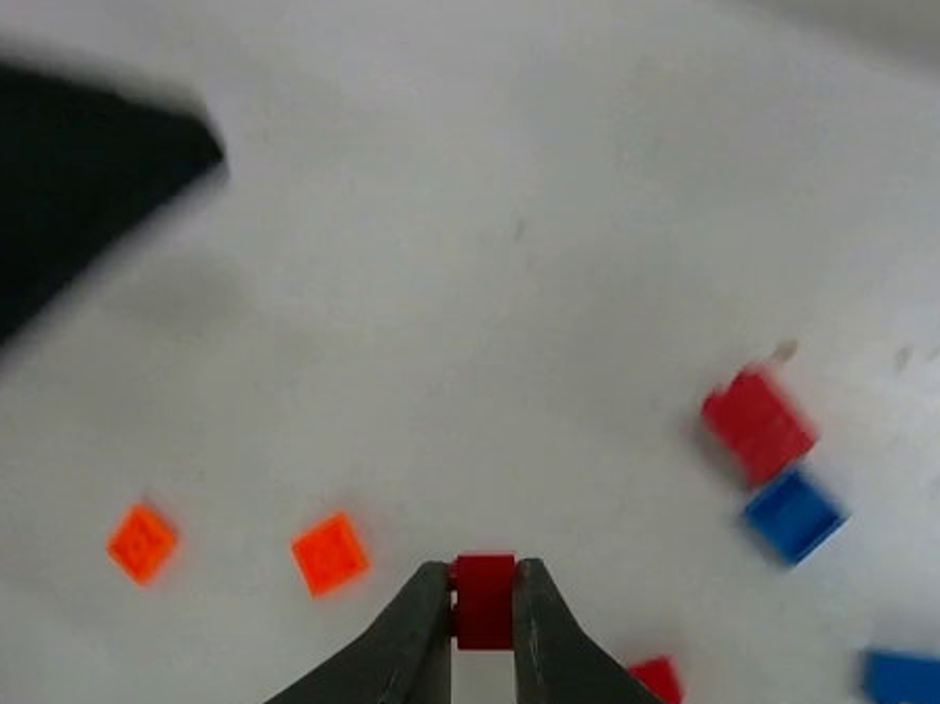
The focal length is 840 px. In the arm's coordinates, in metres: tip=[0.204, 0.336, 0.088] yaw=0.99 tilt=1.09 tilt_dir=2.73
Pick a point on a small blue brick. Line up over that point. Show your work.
Small blue brick: at (896, 677)
Going straight down, the gripper lands at: (485, 579)
Error right in the picture ≈ 0.072 m
Error up in the picture ≈ -0.019 m
Picture right, in the arm's axes = (cos(yaw), sin(yaw)) = (cos(0.99), sin(0.99)) = (0.549, 0.836)
Picture up, in the arm's axes = (-sin(yaw), cos(yaw)) = (-0.836, 0.549)
Move = error right × picture right + error up × picture up = 0.072 × (0.549, 0.836) + (-0.019) × (-0.836, 0.549) = (0.055, 0.050) m
Goal = tip + move = (0.204, 0.336) + (0.055, 0.050) = (0.259, 0.386) m
Length of the move = √(0.055² + 0.050²) = 0.074 m
Lined up to begin with (within 0.02 m)? 0.074 ≥ 0.02, so no
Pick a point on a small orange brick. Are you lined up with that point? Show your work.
Small orange brick: at (329, 555)
Going straight down, the gripper lands at: (485, 579)
Error right in the picture ≈ -0.063 m
Error up in the picture ≈ 0.012 m
Picture right, in the arm's axes = (cos(yaw), sin(yaw)) = (cos(0.99), sin(0.99)) = (0.549, 0.836)
Picture up, in the arm's axes = (-sin(yaw), cos(yaw)) = (-0.836, 0.549)
Move = error right × picture right + error up × picture up = -0.063 × (0.549, 0.836) + 0.012 × (-0.836, 0.549) = (-0.045, -0.046) m
Goal = tip + move = (0.204, 0.336) + (-0.045, -0.046) = (0.159, 0.290) m
Length of the move = √((-0.045)² + (-0.046)²) = 0.064 m
Lined up (within 0.02 m)? 0.064 ≥ 0.02, so no
